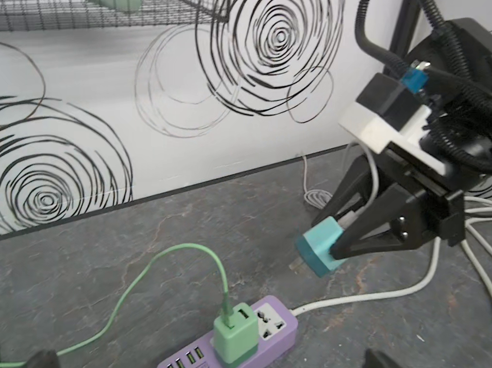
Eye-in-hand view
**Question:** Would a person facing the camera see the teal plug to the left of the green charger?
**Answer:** yes

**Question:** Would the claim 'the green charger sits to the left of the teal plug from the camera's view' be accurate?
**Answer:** yes

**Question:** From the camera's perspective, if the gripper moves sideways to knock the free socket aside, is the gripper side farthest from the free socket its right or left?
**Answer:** left

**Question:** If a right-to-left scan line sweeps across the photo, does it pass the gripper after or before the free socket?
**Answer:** after

